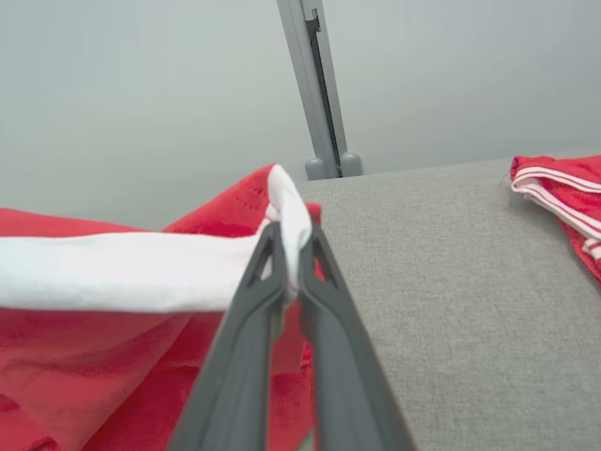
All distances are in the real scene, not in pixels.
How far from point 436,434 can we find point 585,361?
0.097 metres

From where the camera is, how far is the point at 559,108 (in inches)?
23.02

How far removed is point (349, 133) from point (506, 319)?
504mm

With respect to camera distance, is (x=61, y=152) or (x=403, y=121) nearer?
(x=403, y=121)

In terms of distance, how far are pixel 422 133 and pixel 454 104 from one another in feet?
0.232

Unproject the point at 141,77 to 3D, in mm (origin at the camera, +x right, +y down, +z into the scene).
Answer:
(-297, -278, 670)

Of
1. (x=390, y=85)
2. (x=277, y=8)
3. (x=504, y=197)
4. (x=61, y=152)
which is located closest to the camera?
(x=504, y=197)

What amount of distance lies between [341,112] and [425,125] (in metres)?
0.151

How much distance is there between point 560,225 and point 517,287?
0.250ft

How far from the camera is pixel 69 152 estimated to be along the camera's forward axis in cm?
81.9

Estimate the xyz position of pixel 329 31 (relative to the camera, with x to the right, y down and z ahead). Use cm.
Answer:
(4.6, -31.0, 57.4)

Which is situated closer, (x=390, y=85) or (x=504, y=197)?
(x=504, y=197)

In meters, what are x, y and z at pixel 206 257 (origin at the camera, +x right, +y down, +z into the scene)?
(-0.028, 0.009, 0.111)

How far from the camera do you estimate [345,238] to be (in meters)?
0.335

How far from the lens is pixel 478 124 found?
628 mm

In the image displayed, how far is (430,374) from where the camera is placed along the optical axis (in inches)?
8.80

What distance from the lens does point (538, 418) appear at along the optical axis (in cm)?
19.5

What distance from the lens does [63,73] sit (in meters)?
0.693

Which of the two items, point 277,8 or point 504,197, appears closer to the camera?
point 504,197

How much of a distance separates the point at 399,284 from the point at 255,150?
520mm

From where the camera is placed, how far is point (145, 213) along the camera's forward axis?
35.00 inches

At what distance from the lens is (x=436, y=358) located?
0.230 meters

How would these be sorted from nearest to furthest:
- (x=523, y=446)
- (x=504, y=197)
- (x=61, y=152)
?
(x=523, y=446)
(x=504, y=197)
(x=61, y=152)
